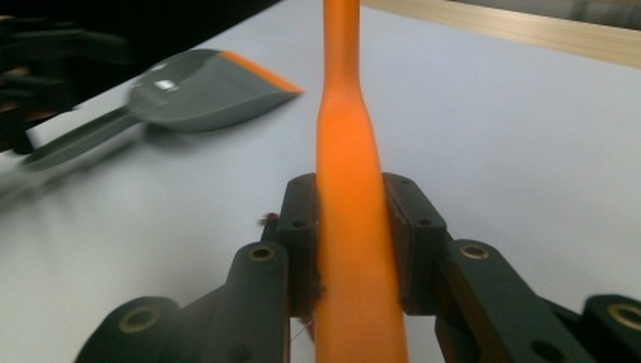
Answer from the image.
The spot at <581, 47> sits 32.2 centimeters from the camera.
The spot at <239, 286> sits 6.1 centimeters from the camera.
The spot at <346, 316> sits 7.5 centimeters from the camera.
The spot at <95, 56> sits 30.4 centimeters from the camera.
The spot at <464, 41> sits 34.1 centimeters from the camera.
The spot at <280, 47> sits 42.8 centimeters from the camera.
